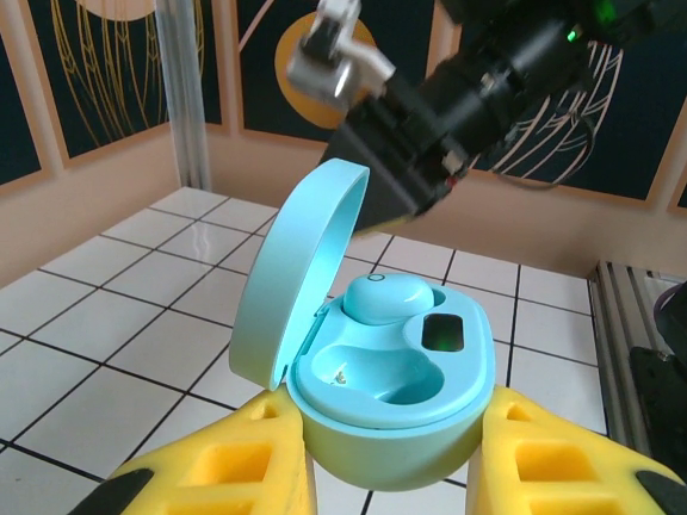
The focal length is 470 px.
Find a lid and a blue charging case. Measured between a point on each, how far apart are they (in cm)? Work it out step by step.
Lid: pixel (295, 268), depth ≈ 8.3 cm
Blue charging case: pixel (385, 365), depth ≈ 9.3 cm
Difference across the image ≈ 2.5 cm
Depth difference = 9.3 − 8.3 = 1.0 cm
Straight-line distance = √(difference across the image² + depth difference²) = √(2.5² + 1.0²) = 2.7 cm
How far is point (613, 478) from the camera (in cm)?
6.1
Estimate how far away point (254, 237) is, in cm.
71.6
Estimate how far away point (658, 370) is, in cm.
51.4
